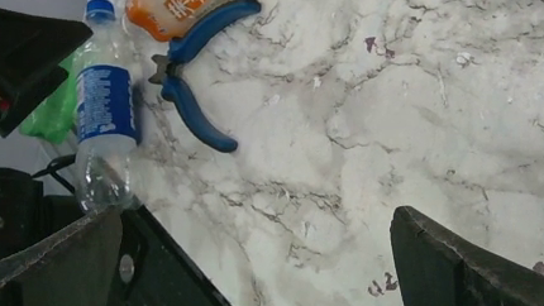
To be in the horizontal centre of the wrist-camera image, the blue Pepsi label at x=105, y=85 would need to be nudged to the right.
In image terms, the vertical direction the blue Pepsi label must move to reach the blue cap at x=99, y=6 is up.
